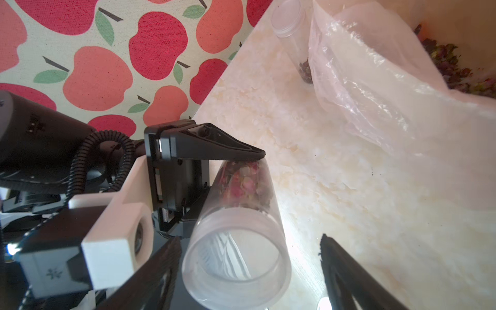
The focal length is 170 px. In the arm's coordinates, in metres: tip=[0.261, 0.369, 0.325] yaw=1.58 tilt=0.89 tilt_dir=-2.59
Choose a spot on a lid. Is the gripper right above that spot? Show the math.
Lid: at (288, 15)
Going straight down, the gripper lands at: (332, 213)
Error right in the picture ≈ -0.008 m
Error up in the picture ≈ 0.293 m
Picture right, in the arm's axes = (cos(yaw), sin(yaw)) = (cos(1.58), sin(1.58)) = (-0.009, 1.000)
Picture up, in the arm's axes = (-sin(yaw), cos(yaw)) = (-1.000, -0.009)
Move = error right × picture right + error up × picture up = -0.008 × (-0.009, 1.000) + 0.293 × (-1.000, -0.009) = (-0.293, -0.011) m
Goal = tip + move = (0.261, 0.369) + (-0.293, -0.011) = (-0.032, 0.358) m
Distance to move = √((-0.293)² + (-0.011)²) = 0.293 m
Lined up (within 0.02 m)? 0.293 ≥ 0.02, so no
